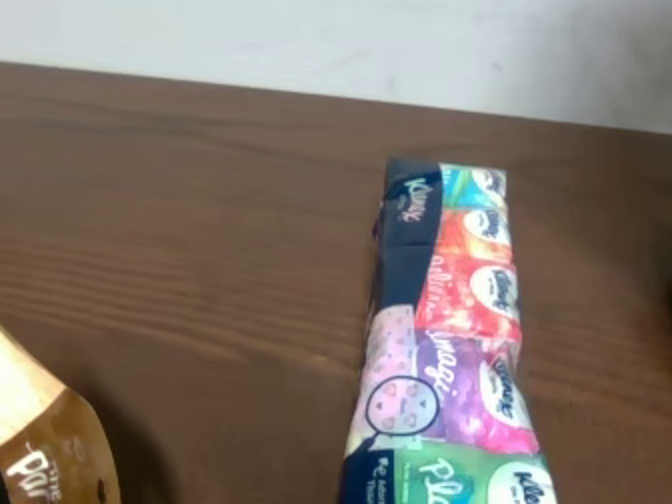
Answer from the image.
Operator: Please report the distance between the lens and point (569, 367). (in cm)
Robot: 34.4 centimetres
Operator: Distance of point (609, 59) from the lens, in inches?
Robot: 22.3 inches
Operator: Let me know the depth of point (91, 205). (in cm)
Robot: 45.0 centimetres
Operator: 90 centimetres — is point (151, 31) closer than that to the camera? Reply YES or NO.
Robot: YES
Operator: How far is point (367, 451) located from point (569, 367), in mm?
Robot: 167 millimetres
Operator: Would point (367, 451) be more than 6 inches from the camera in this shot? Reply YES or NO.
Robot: YES
